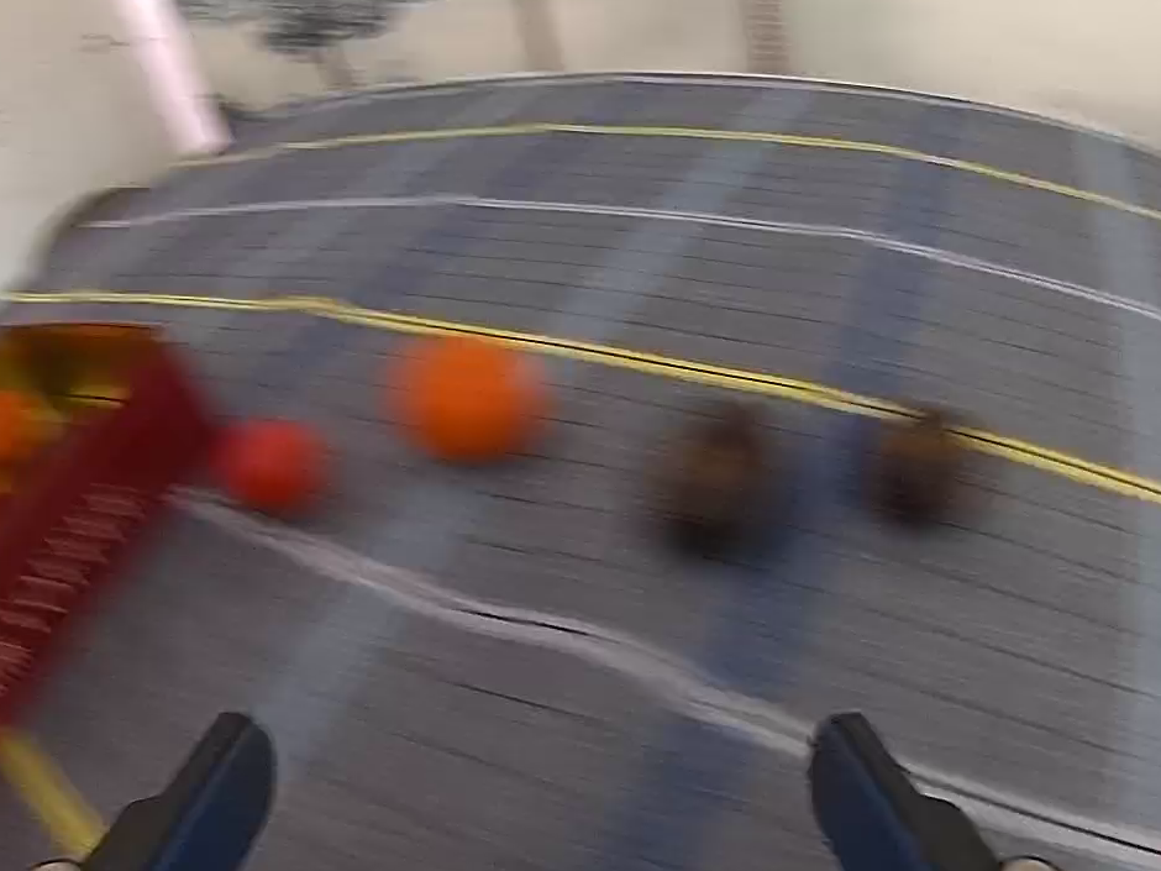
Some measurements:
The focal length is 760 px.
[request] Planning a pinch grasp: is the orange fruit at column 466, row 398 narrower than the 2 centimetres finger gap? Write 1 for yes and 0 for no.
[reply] 0
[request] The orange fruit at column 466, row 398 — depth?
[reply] 21.9 centimetres
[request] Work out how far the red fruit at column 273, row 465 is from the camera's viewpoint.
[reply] 22.3 centimetres
